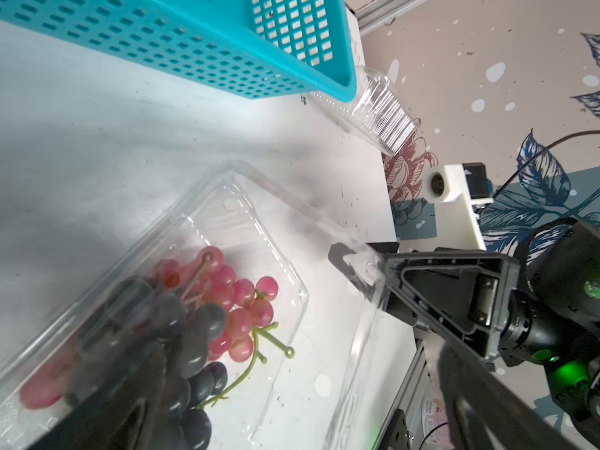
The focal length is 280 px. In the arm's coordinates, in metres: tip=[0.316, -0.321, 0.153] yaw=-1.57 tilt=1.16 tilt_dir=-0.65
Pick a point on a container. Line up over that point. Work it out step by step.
Container: at (235, 213)
Going straight down, the gripper lands at: (116, 332)
Error right in the picture ≈ 0.082 m
Error up in the picture ≈ 0.089 m
Picture right, in the arm's axes = (cos(yaw), sin(yaw)) = (cos(-1.57), sin(-1.57)) = (0.001, -1.000)
Picture up, in the arm's axes = (-sin(yaw), cos(yaw)) = (1.000, 0.001)
Move = error right · picture right + error up · picture up = 0.082 · (0.001, -1.000) + 0.089 · (1.000, 0.001) = (0.089, -0.082) m
Target = tip + move = (0.316, -0.321) + (0.089, -0.082) = (0.405, -0.403) m
Distance to move = √(0.089² + (-0.082)²) = 0.121 m
Lined up to begin with (within 0.02 m)? 0.121 ≥ 0.02, so no
